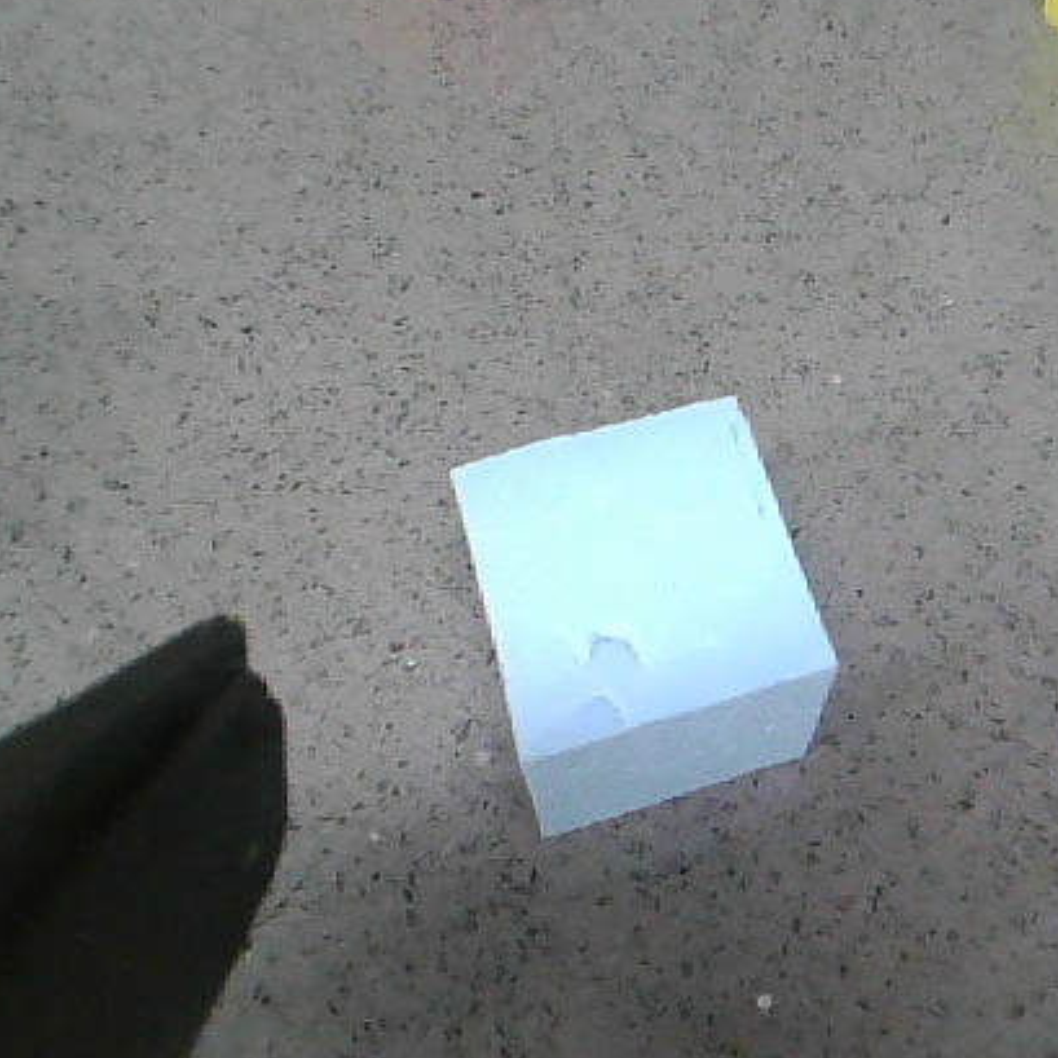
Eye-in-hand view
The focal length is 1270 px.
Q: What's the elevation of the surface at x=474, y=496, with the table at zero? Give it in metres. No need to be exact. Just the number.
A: 0.06
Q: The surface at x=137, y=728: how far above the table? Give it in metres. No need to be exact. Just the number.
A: 0.20
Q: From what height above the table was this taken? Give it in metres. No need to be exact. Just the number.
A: 0.28
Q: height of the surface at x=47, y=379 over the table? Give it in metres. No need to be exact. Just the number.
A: 0.00
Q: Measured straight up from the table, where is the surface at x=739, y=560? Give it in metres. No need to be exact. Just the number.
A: 0.06
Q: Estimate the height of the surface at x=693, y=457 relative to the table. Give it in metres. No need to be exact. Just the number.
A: 0.06
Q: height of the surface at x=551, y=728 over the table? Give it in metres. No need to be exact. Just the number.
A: 0.06
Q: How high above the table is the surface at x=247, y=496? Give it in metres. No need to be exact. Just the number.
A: 0.00
